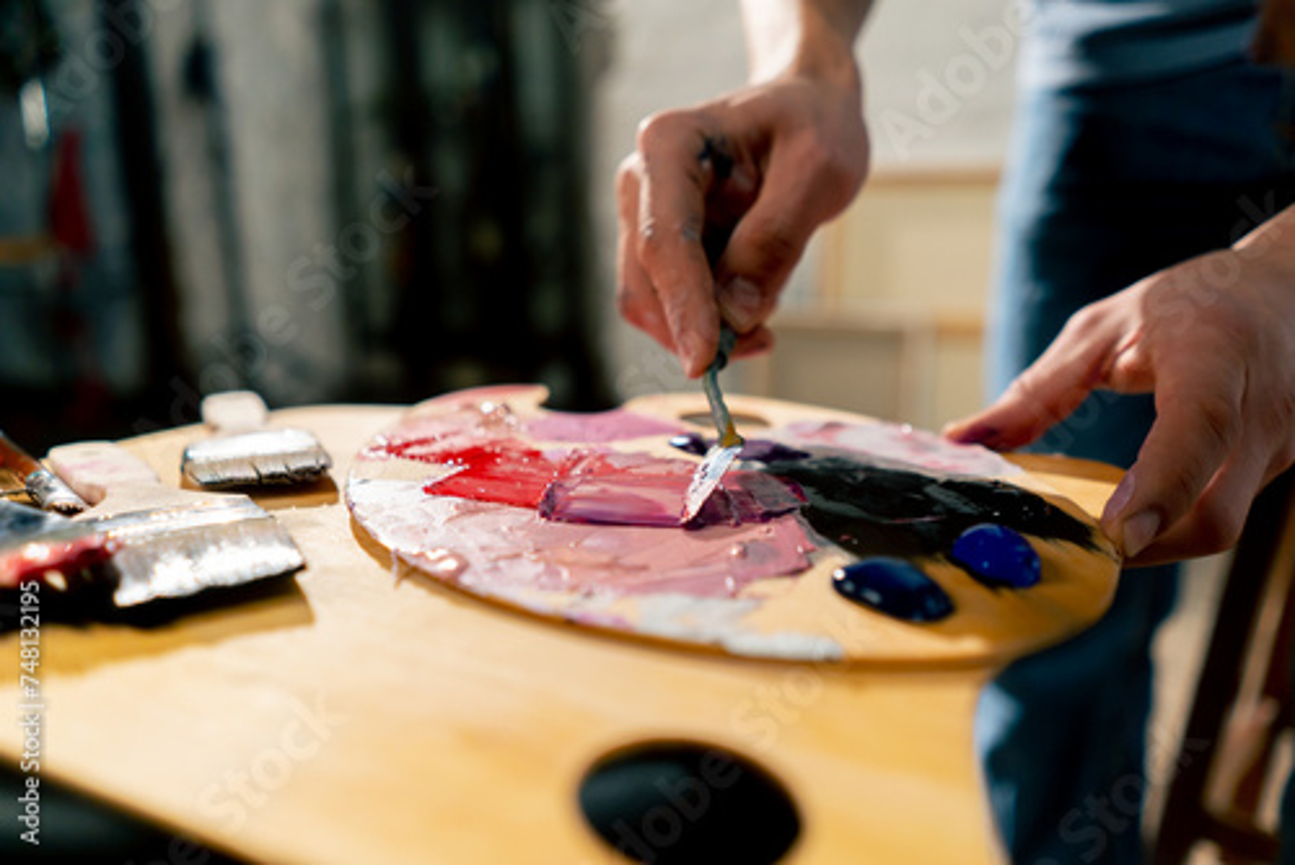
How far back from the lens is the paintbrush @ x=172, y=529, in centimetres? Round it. 43 cm.
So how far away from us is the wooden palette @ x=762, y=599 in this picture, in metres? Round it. 0.42 m.
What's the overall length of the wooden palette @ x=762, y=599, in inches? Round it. 11 in.
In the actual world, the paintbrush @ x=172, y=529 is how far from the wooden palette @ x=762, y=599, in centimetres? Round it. 21 cm.
